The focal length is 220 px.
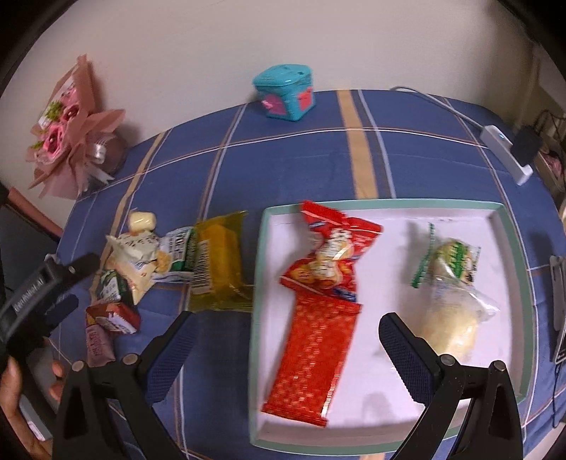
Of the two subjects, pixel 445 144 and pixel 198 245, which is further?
pixel 445 144

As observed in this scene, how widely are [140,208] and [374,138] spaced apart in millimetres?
399

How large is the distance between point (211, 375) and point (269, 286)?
0.377 ft

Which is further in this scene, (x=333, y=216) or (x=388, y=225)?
(x=388, y=225)

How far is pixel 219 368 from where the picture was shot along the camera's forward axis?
191 millimetres

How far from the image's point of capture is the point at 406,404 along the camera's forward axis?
0.14 meters

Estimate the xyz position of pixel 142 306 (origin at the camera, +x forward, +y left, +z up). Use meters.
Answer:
(0.241, 0.196, -0.079)

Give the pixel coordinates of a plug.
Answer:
(507,153)

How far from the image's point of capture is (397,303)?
0.586 feet

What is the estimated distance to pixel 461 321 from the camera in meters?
0.12

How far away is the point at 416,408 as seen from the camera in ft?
0.44

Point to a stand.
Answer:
(559, 311)

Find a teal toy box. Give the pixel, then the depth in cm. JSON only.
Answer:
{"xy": [287, 92], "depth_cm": 26.7}

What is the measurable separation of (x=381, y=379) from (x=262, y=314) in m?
0.12

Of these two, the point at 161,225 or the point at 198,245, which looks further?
the point at 161,225

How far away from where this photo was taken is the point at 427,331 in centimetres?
14.4

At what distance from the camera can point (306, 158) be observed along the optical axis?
0.27 meters

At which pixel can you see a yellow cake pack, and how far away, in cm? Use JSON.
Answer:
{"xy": [218, 269], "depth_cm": 19.1}

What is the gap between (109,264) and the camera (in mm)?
238

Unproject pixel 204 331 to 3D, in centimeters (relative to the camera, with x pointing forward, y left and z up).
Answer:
(21.1, 8.8, -8.9)

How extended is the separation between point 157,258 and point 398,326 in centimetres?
25.9
